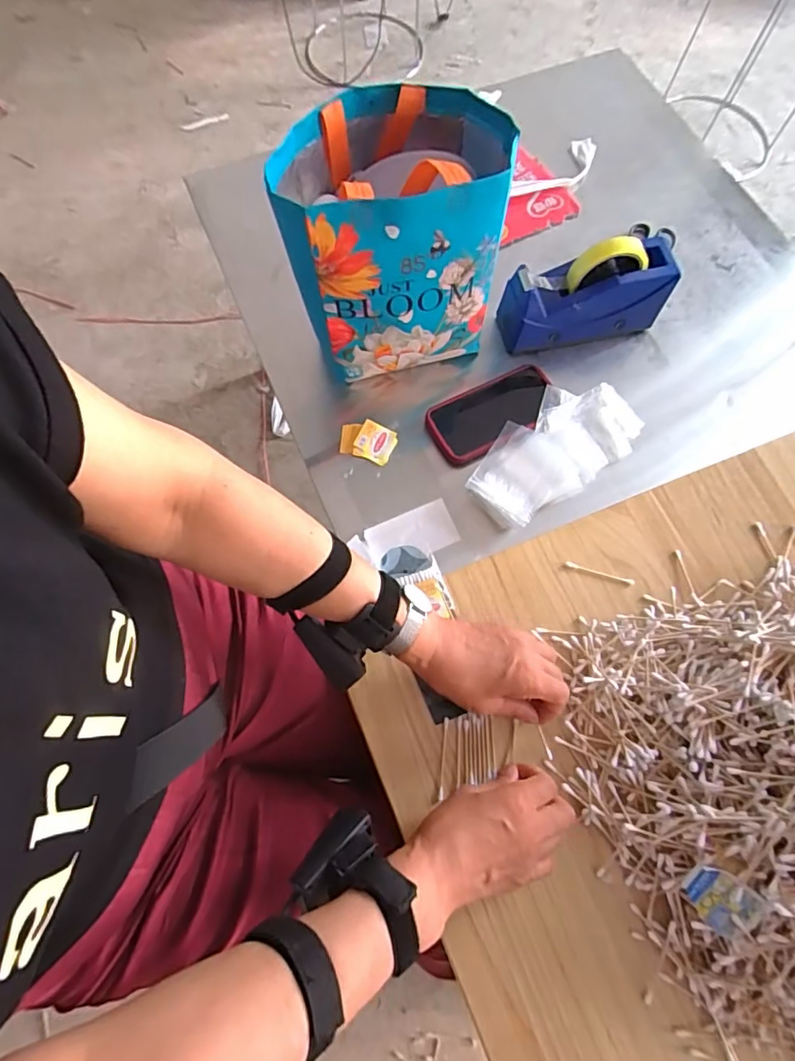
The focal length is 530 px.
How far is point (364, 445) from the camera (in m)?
0.67
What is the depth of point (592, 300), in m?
0.64
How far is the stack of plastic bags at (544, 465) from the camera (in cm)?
66.2
